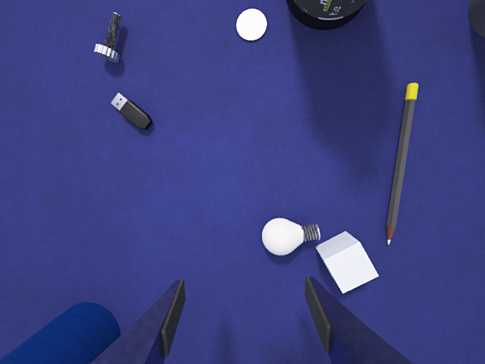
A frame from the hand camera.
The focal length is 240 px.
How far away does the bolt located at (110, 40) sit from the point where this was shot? Roughly 20.5 cm.
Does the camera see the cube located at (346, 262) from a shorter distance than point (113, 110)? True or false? True.
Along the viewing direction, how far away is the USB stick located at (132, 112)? Roughly 21.0 cm.
